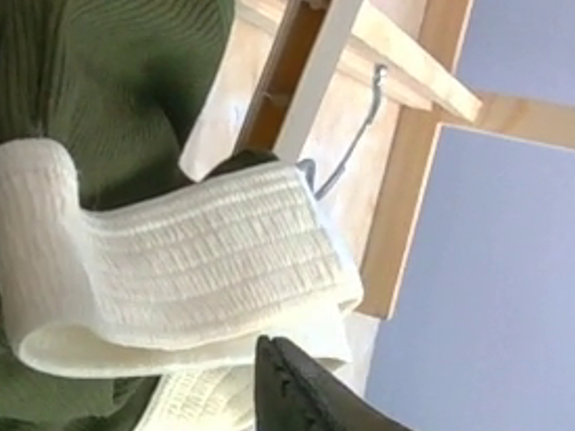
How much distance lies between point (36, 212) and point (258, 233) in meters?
0.067

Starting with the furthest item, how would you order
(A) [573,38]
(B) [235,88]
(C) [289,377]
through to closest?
(A) [573,38], (B) [235,88], (C) [289,377]

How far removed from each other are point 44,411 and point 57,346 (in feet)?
0.147

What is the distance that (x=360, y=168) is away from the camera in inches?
20.81

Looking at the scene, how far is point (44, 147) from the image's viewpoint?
160 millimetres

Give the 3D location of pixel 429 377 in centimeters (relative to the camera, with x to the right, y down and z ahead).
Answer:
(10.9, 13.0, 75.6)

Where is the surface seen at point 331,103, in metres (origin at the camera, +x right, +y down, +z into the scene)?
(0.019, -0.053, 0.448)

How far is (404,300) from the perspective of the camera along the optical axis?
74.9cm

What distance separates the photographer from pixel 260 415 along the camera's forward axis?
0.140 meters

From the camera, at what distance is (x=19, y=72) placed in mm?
163

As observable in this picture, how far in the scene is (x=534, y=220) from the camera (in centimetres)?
70.4

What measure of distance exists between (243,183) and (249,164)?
0.010 metres

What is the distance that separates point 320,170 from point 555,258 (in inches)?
11.81

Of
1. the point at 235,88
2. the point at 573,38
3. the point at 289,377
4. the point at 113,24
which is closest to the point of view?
the point at 289,377

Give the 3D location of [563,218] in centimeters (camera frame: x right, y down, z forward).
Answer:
(19.1, 0.3, 69.6)

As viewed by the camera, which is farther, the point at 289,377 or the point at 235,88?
the point at 235,88

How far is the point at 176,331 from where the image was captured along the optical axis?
0.175 m

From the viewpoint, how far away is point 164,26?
20.0cm

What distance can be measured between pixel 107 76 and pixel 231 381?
0.115 metres

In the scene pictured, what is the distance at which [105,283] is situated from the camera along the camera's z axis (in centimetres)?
16.3

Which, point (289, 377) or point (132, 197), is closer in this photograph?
point (289, 377)

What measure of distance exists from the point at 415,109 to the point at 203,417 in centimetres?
34.8
